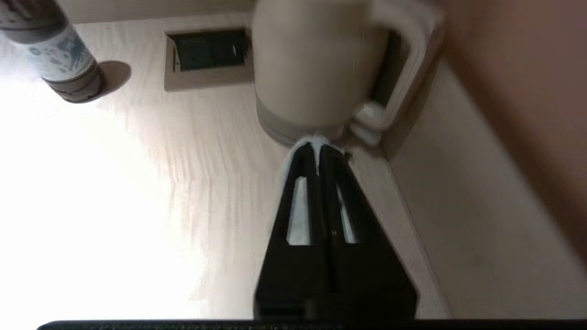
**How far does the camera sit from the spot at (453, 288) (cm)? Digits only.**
27.1

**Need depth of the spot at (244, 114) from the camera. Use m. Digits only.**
0.396

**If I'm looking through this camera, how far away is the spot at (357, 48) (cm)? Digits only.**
25.3

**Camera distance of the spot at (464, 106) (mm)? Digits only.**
218

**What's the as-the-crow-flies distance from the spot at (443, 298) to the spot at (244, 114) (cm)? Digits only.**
31.2

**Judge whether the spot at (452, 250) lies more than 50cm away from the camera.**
Nope

